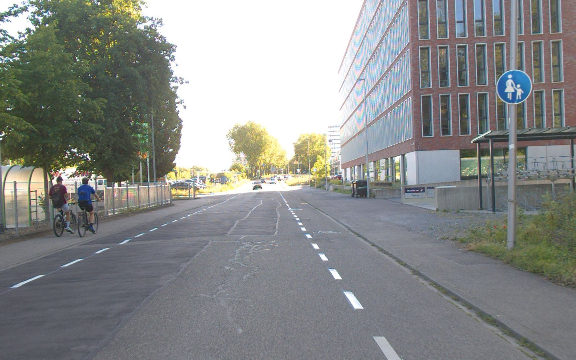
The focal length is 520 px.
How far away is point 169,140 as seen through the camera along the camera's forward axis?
174 feet

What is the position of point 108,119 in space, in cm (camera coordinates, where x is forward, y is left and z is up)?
(2392, 824, 265)

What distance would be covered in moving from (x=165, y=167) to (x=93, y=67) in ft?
95.8

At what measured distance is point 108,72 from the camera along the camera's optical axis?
82.0 feet

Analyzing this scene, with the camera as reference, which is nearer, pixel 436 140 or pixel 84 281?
pixel 84 281

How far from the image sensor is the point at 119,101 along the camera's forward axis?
991 inches

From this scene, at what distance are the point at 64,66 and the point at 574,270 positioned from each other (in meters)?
19.4

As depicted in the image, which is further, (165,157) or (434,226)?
(165,157)

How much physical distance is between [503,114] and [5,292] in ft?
121

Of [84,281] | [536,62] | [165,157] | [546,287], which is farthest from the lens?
[165,157]

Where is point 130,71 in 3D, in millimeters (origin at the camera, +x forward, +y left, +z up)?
(24688, 7432, 4889)

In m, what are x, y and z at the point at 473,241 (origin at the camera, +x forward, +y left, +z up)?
(11.70, -4.16, -1.32)

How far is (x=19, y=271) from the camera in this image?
10289mm

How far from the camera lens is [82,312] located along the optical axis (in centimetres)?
618

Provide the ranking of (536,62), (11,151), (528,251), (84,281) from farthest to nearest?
(536,62) → (11,151) → (528,251) → (84,281)

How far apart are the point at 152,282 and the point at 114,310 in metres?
1.70

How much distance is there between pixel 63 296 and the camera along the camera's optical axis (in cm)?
723

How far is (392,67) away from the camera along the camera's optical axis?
46.0m

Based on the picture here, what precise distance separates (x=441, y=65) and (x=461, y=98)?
533cm

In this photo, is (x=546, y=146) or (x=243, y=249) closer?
(x=243, y=249)

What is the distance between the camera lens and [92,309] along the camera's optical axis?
20.8 ft

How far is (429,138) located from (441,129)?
6894mm

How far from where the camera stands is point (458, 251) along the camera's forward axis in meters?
10.7
